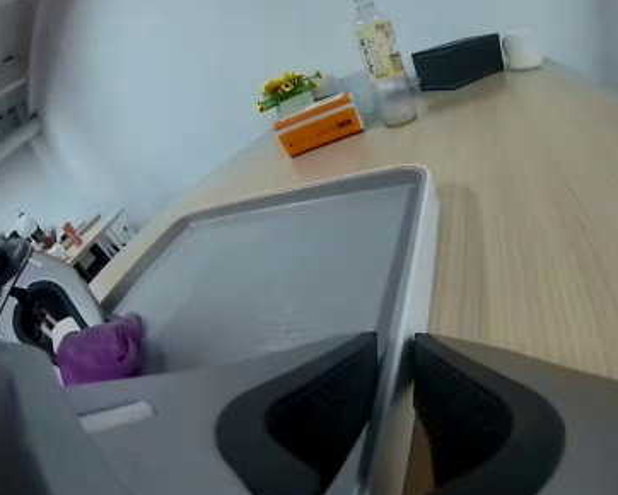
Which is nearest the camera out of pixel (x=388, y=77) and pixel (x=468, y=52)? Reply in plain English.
When pixel (x=388, y=77) and pixel (x=468, y=52) are compared by distance to the camera, the closer is pixel (x=388, y=77).
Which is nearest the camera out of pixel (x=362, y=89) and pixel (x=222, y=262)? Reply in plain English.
When pixel (x=362, y=89) and pixel (x=222, y=262) are compared by distance to the camera, the closer is pixel (x=222, y=262).
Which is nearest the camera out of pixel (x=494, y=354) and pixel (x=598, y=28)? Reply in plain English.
When pixel (x=494, y=354) and pixel (x=598, y=28) are compared by distance to the camera, the closer is pixel (x=494, y=354).
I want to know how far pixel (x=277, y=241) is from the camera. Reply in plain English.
As far as I can tell, pixel (x=277, y=241) is 0.236 meters from the camera.
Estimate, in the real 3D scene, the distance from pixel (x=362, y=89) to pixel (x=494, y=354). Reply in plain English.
Between pixel (x=362, y=89) and pixel (x=494, y=354), the distance is 0.551 meters.
